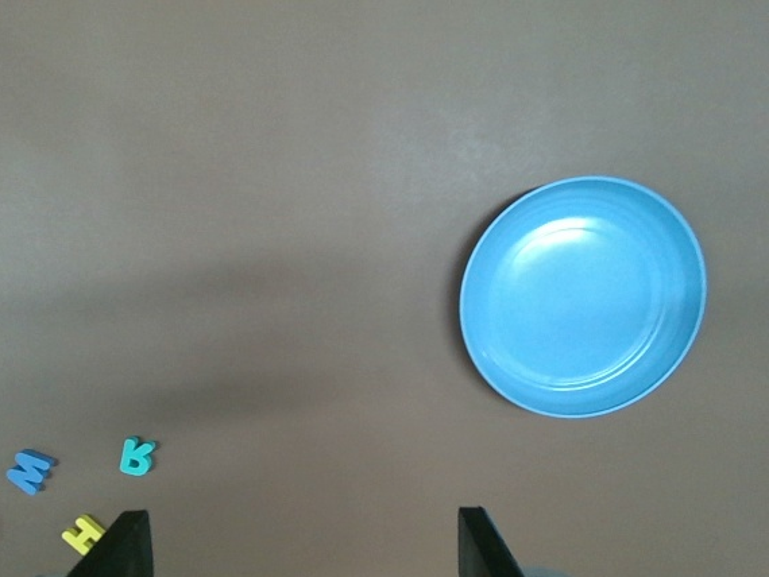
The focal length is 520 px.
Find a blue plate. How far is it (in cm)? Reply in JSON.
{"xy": [584, 289], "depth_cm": 43.5}
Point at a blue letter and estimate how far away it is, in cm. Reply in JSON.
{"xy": [30, 472], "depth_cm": 47.9}
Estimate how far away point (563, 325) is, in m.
0.44
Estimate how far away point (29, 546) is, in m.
0.50
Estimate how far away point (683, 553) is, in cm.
48.7
